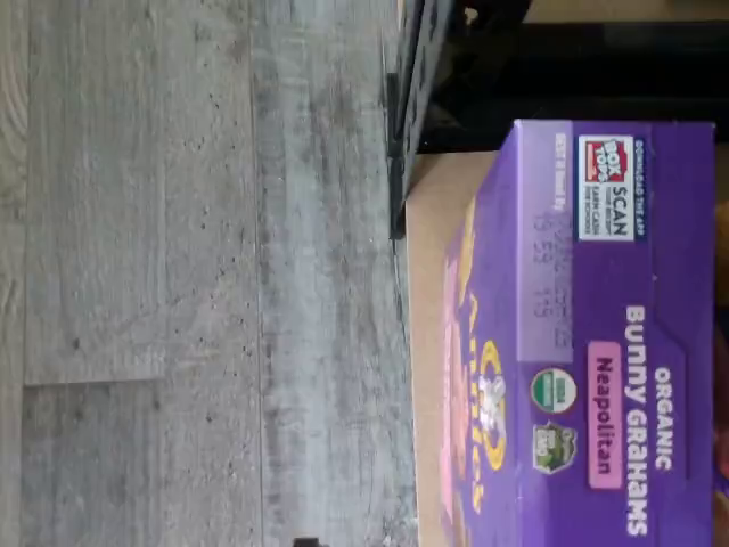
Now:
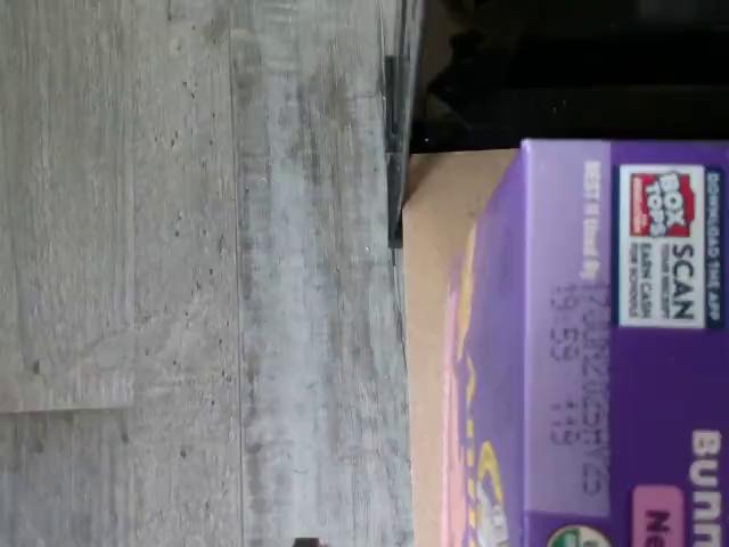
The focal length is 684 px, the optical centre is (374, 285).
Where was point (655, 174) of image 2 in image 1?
[601, 142]
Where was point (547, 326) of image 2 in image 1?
[531, 241]
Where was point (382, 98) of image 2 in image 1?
[383, 110]
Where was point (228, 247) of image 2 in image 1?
[248, 239]
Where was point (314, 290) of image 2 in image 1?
[324, 276]
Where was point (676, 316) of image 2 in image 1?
[615, 233]
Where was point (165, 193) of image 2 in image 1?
[193, 191]
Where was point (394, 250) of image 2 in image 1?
[395, 241]
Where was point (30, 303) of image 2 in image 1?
[71, 287]
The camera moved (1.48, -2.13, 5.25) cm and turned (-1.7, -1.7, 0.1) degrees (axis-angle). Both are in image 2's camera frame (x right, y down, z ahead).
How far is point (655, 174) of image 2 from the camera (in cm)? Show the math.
Match in image 1: (601, 142)
Lens distortion: small
Corrected for the turn = (601, 142) rotated by (1.7, 1.7, -0.1) degrees = (625, 119)
Disparity in y = 119 - 174 = -55 px
Pixels from centre = 119 - 285 = -166 px
Depth = (focal length · move down - pixels from centre · move ahead) / disparity = (684 · (-2.13) - (-166) · 5.25) / (-55) = (-1456.92 - (-871.5)) / (-55) = -585.42 / (-55) = 10.6 cm
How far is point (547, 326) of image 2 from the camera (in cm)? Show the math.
Match in image 1: (531, 241)
Lens distortion: small
Corrected for the turn = (531, 241) rotated by (1.7, 1.7, -0.1) degrees = (553, 220)
Disparity in y = 220 - 326 = -106 px
Pixels from centre = 220 - 285 = -65 px
Depth = (focal length · move down - pixels from centre · move ahead) / disparity = (684 · (-2.13) - (-65) · 5.25) / (-106) = (-1456.92 - (-341.25)) / (-106) = -1115.67 / (-106) = 10.5 cm
